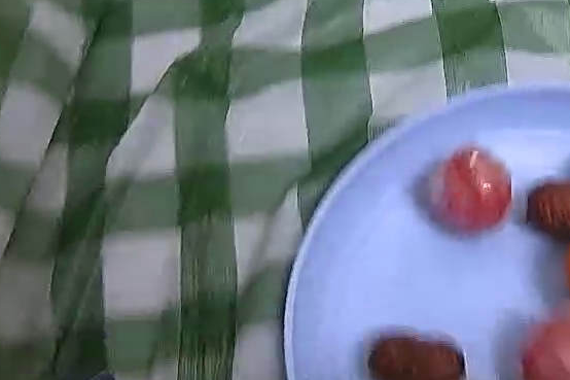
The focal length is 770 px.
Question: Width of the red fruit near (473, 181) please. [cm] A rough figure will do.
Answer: 3 cm

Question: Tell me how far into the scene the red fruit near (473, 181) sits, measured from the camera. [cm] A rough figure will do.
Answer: 28 cm

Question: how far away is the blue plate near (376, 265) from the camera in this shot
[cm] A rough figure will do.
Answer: 28 cm

